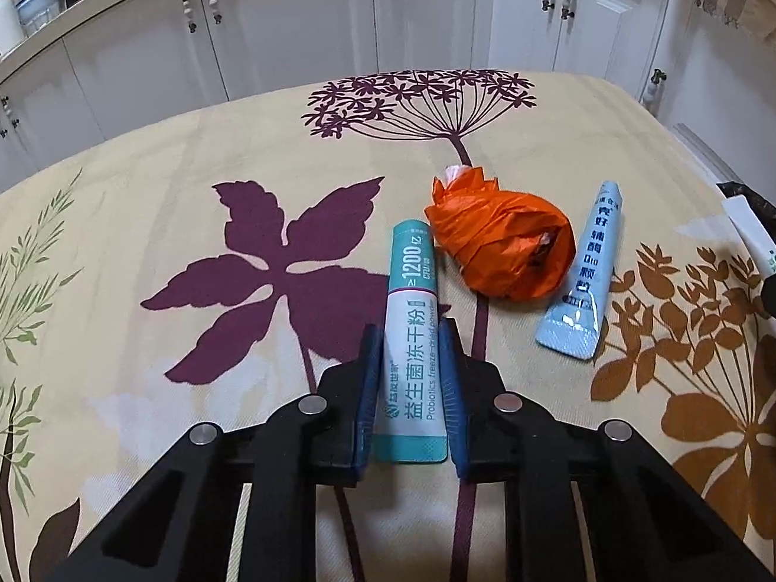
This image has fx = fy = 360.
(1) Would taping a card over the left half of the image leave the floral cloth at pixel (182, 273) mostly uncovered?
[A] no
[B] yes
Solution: A
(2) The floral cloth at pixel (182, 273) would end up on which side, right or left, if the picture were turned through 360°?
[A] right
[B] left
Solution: B
